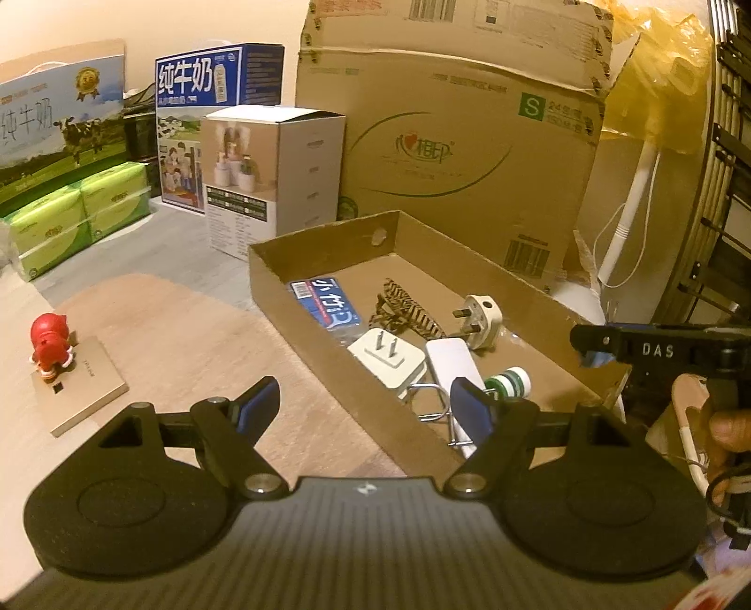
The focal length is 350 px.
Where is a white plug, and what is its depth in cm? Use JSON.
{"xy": [392, 359], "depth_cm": 27.1}
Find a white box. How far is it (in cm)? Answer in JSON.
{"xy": [272, 162], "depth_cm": 33.4}
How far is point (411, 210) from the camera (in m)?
0.444
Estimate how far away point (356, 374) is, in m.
0.226
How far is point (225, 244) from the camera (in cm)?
42.9
